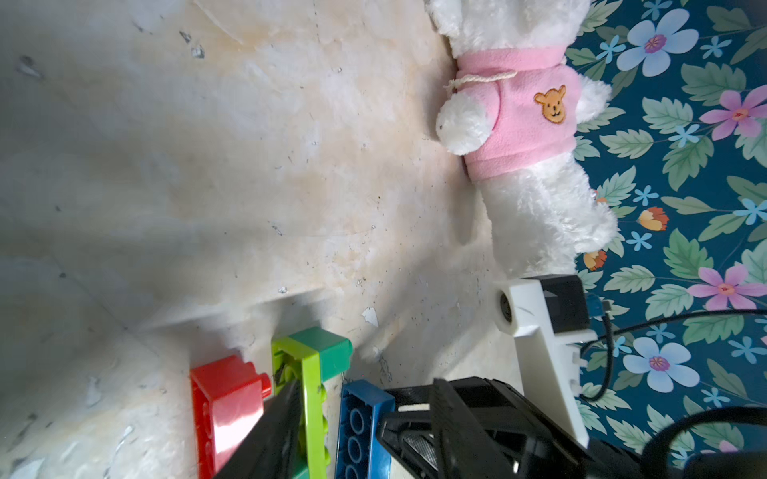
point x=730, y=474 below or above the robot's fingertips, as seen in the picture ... below
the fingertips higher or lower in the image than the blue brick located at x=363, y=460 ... higher
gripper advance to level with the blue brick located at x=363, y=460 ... 3 cm
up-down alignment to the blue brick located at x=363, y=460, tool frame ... down 10 cm
